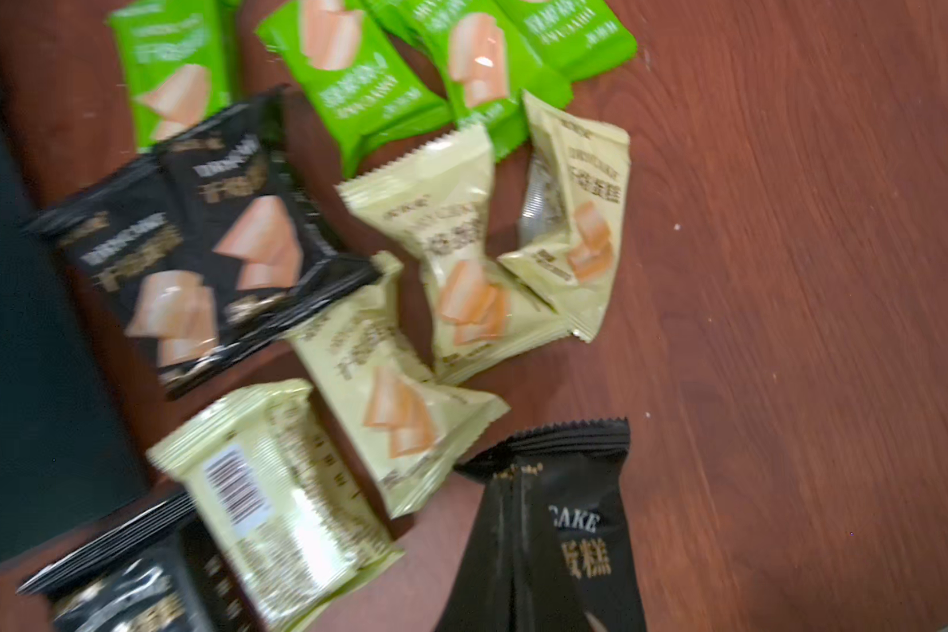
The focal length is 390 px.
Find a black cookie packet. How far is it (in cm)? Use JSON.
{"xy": [198, 236], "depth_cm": 13.5}
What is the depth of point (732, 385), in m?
0.162
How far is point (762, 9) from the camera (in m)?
0.191
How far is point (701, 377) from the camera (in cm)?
16.2
